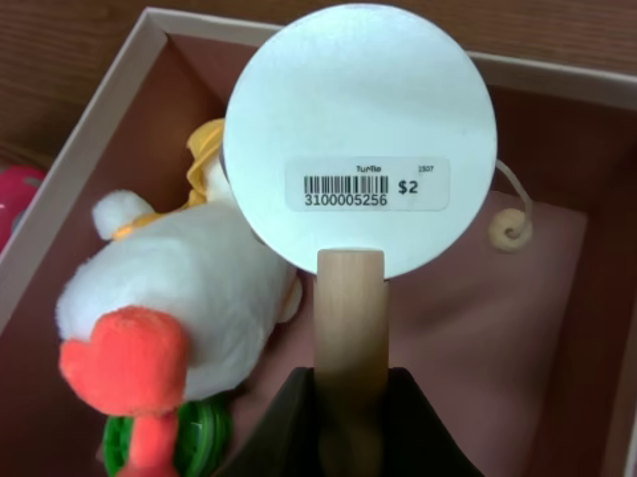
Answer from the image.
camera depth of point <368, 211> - 0.085 m
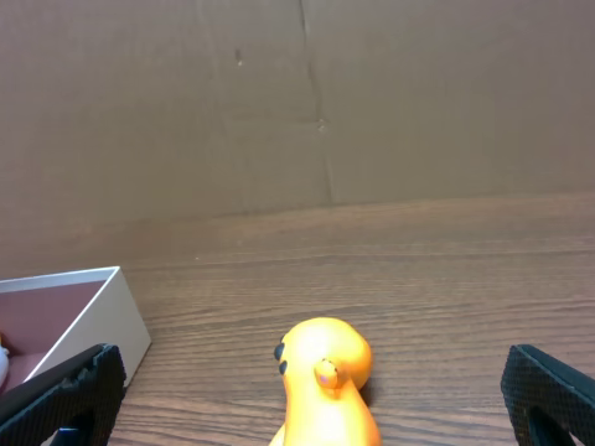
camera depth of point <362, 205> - 0.626 m
